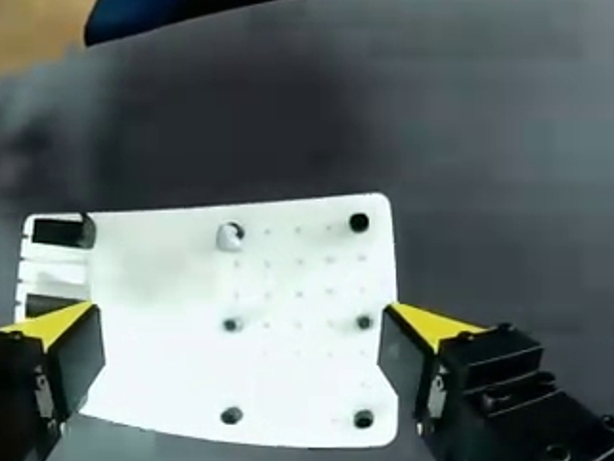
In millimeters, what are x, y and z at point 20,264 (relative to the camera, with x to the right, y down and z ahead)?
(-244, 39, 287)

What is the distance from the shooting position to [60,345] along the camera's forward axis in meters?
0.080

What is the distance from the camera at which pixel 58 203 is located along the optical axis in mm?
303

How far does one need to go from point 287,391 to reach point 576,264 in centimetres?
20.4

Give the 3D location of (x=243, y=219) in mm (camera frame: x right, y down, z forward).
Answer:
(-42, -7, 266)

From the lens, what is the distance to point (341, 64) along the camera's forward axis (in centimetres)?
28.6

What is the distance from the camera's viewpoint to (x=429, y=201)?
255 millimetres

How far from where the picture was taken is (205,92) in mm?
300

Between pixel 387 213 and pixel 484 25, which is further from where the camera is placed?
pixel 484 25

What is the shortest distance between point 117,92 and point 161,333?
21.5 cm

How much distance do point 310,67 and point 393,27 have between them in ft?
0.247

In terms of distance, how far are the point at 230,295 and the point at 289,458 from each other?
11.6 cm

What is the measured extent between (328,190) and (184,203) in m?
0.103

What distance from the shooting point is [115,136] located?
0.307m

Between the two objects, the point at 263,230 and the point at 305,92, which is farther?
the point at 305,92

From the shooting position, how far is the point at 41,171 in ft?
1.030

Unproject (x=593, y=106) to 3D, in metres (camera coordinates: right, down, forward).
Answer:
(0.227, -0.084, 0.247)

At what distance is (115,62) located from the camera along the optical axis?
1.072 ft

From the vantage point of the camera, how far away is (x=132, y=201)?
0.290 meters

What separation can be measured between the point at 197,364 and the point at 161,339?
0.031 metres
